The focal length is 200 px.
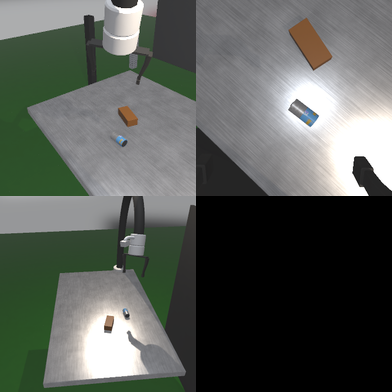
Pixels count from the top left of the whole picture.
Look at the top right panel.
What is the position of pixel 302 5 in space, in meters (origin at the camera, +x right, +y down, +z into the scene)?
(0.015, -0.173, 0.382)

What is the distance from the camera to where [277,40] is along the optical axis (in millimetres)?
384

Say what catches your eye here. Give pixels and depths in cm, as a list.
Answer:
- block [310, 44]: 35.3 cm
- battery [303, 113]: 35.3 cm

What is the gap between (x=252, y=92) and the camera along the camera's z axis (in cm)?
38.7

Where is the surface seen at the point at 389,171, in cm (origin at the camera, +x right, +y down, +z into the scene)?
(16.4, 12.6, 36.7)

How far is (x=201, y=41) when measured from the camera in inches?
15.60

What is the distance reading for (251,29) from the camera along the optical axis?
38.9cm

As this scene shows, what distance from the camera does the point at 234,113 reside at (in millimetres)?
390

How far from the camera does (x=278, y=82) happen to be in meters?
0.383

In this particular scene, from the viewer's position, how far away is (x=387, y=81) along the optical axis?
369 millimetres

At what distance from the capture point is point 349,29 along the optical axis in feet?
1.229
